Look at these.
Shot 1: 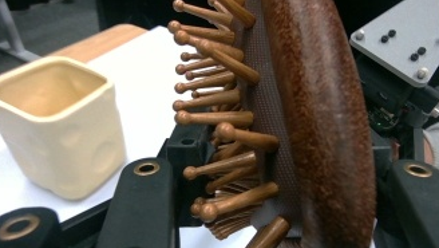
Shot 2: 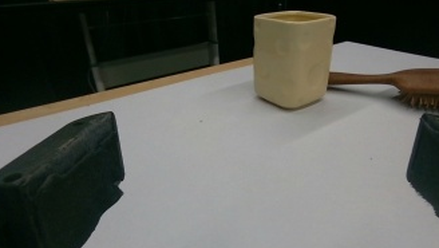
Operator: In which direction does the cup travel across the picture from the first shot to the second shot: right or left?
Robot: right
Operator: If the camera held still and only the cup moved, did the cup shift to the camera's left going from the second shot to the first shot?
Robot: yes
